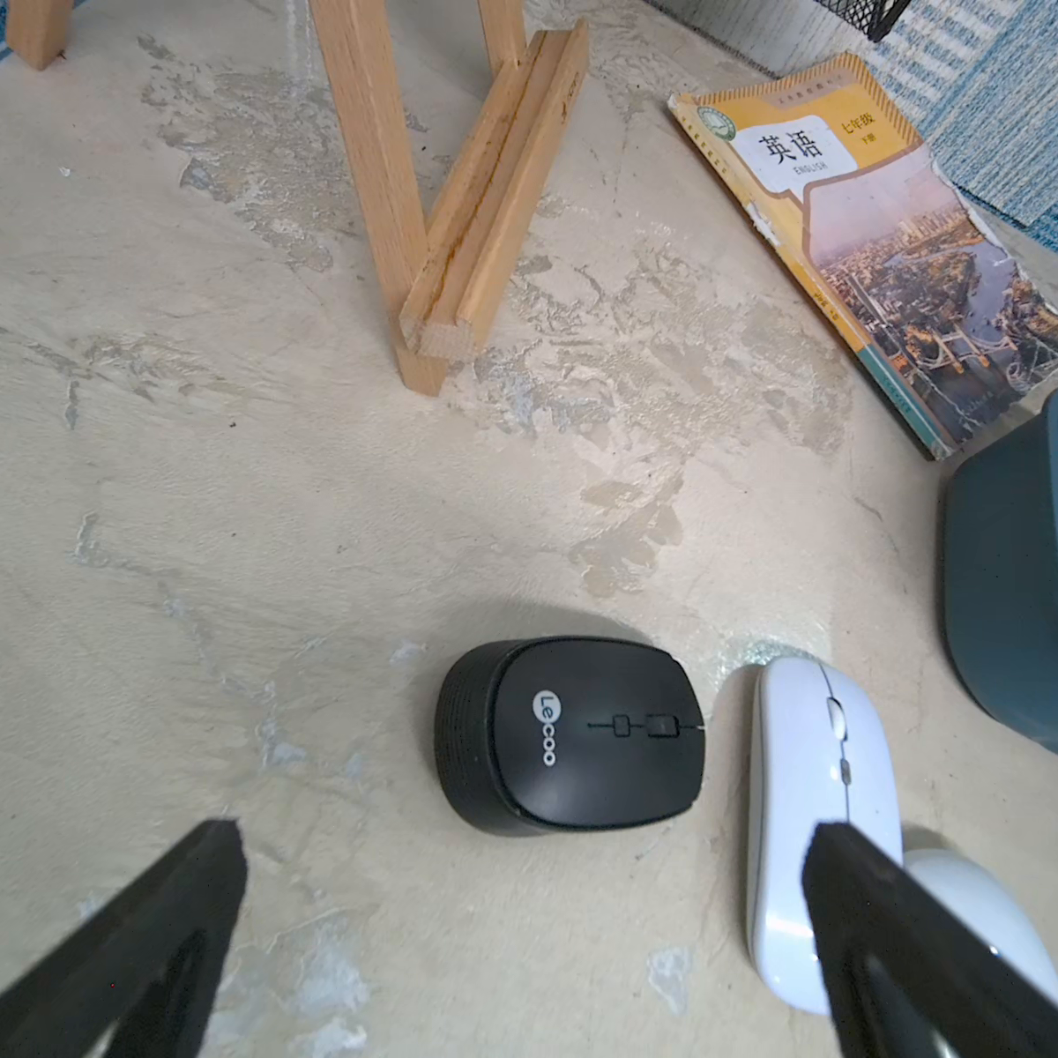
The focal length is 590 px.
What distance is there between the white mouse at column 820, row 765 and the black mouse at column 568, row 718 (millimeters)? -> 98mm
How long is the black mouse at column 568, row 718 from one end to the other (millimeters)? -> 92mm
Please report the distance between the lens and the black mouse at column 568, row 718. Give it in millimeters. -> 183mm
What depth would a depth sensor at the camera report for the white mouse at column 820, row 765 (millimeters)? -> 210mm
